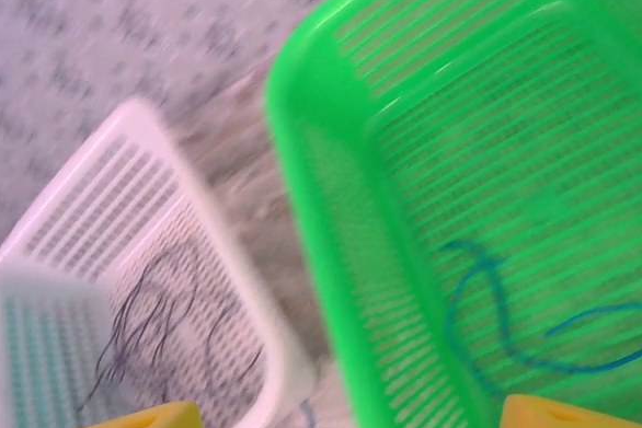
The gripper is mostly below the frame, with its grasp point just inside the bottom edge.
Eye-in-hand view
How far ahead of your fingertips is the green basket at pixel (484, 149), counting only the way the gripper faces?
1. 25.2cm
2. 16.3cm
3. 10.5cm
1.
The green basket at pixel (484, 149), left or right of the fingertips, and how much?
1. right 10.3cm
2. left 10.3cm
1.
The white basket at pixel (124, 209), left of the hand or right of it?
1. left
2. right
1.
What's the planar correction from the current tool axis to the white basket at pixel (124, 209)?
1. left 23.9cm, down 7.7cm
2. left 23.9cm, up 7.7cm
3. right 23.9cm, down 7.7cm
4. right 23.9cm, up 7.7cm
1.
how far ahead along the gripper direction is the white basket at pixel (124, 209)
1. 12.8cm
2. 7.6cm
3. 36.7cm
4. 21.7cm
3.
